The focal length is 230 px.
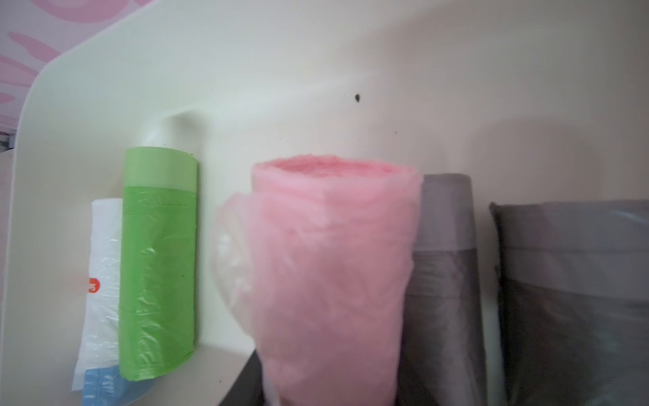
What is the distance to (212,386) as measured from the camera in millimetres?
176

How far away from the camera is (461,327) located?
0.082 m

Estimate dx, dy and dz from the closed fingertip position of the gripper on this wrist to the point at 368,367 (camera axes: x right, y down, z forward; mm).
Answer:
(12, -9, -33)

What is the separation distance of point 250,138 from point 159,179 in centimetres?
6.7

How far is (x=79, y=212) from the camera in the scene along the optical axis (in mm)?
172

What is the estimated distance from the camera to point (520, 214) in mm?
82

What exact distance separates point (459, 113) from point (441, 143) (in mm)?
17

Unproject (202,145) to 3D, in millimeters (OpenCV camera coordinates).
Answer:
(-101, -46, 193)

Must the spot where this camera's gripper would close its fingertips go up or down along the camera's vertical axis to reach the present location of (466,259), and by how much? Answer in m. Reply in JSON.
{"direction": "up", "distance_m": 0.031}

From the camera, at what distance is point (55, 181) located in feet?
0.543

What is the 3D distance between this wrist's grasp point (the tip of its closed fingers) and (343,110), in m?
0.119

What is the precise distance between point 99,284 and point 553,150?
0.952 ft

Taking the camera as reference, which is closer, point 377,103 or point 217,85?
point 377,103

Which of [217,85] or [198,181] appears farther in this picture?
[198,181]

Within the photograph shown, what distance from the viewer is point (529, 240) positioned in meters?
0.079

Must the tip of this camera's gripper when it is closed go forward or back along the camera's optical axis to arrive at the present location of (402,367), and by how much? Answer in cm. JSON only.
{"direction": "back", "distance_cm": 2.8}

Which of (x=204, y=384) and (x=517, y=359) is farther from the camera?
(x=204, y=384)

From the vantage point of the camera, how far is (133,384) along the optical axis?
170 millimetres

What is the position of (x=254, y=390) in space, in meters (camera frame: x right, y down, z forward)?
(-0.018, 0.046, 0.061)

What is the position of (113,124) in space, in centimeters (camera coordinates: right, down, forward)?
(-16.1, -5.7, 17.6)

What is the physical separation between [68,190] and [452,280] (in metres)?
0.255

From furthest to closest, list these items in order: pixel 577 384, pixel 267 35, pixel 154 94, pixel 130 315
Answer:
pixel 154 94, pixel 130 315, pixel 267 35, pixel 577 384

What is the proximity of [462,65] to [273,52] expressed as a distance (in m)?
0.106

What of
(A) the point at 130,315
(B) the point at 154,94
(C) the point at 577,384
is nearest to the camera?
(C) the point at 577,384

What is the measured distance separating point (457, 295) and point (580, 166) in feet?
0.276

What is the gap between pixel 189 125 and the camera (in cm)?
19.3

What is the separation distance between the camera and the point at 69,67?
14.7cm
